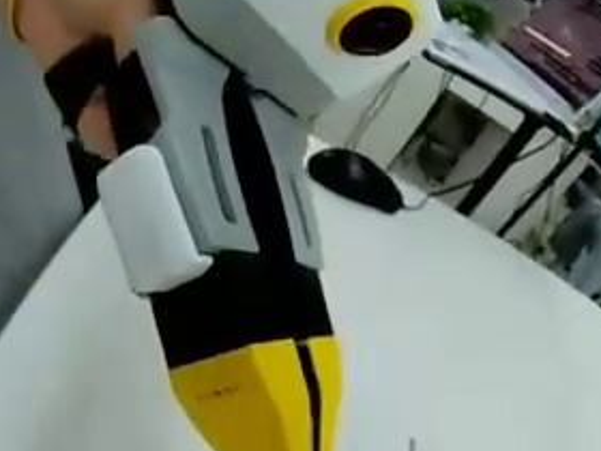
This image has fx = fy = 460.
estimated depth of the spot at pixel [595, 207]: 2068 mm
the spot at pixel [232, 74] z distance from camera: 133 mm
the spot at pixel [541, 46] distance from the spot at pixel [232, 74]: 752 mm
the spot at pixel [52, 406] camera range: 195 mm
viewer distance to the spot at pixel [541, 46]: 677 mm
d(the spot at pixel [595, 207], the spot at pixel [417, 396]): 2312 mm
